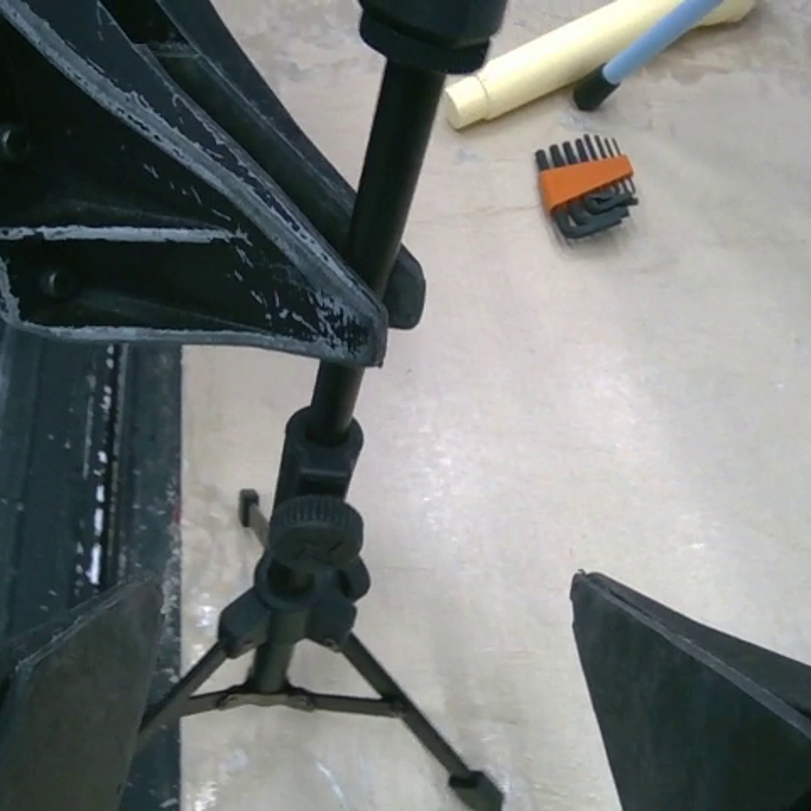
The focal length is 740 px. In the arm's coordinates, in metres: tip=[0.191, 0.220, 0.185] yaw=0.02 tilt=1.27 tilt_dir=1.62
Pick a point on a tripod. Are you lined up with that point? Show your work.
Tripod: pixel (293, 609)
Where the gripper would land, going straight down: (411, 715)
Error right in the image ≈ -0.028 m
Error up in the image ≈ 0.016 m
Image right, in the arm's axes = (cos(yaw), sin(yaw)) = (cos(0.02), sin(0.02)) = (1.000, 0.020)
Image up, in the arm's axes = (-sin(yaw), cos(yaw)) = (-0.020, 1.000)
Move = error right · image right + error up · image up = -0.028 · (1.000, 0.020) + 0.016 · (-0.020, 1.000) = (-0.028, 0.015) m
Goal = tip + move = (0.191, 0.220) + (-0.028, 0.015) = (0.163, 0.235) m
Length of the move = √((-0.028)² + 0.015²) = 0.032 m
Lined up (within 0.02 m)? 0.032 ≥ 0.02, so no
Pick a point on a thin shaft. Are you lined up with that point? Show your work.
Thin shaft: pixel (411, 88)
Where the gripper would land, going straight down: (411, 715)
Error right in the image ≈ 0.015 m
Error up in the image ≈ 0.059 m
Image right, in the arm's axes = (cos(yaw), sin(yaw)) = (cos(0.02), sin(0.02)) = (1.000, 0.020)
Image up, in the arm's axes = (-sin(yaw), cos(yaw)) = (-0.020, 1.000)
Move = error right · image right + error up · image up = 0.015 · (1.000, 0.020) + 0.059 · (-0.020, 1.000) = (0.014, 0.059) m
Goal = tip + move = (0.191, 0.220) + (0.014, 0.059) = (0.205, 0.279) m
Length of the move = √(0.014² + 0.059²) = 0.061 m
Lined up (within 0.02 m)? 0.061 ≥ 0.02, so no
